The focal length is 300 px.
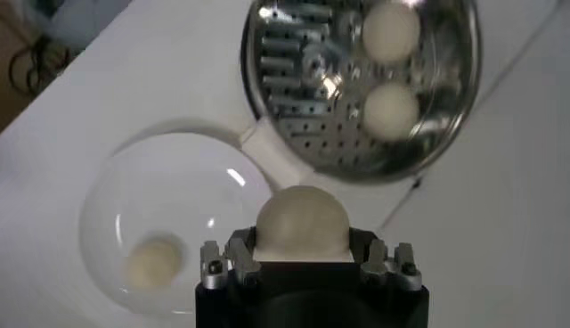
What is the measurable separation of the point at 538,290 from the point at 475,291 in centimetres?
20.0

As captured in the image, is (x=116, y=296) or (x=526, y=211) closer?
(x=116, y=296)

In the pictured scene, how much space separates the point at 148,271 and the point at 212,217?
128 millimetres

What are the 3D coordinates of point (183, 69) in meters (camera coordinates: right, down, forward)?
(-0.171, -0.158, 0.476)

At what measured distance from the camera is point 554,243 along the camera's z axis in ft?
2.41

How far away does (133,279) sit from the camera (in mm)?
469

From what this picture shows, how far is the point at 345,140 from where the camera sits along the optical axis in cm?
40.9

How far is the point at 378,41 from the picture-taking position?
1.241 ft

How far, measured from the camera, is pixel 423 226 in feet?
2.06

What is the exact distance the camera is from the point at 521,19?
645mm

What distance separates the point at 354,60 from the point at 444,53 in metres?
0.13

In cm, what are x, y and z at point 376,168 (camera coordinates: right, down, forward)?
(11.3, 0.1, 38.1)

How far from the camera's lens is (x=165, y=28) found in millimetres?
464

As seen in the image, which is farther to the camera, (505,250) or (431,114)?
(505,250)

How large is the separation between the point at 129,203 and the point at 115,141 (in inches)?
3.97

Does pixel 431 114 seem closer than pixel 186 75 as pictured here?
Yes

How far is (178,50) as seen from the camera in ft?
1.55

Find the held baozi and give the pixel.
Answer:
(302, 223)
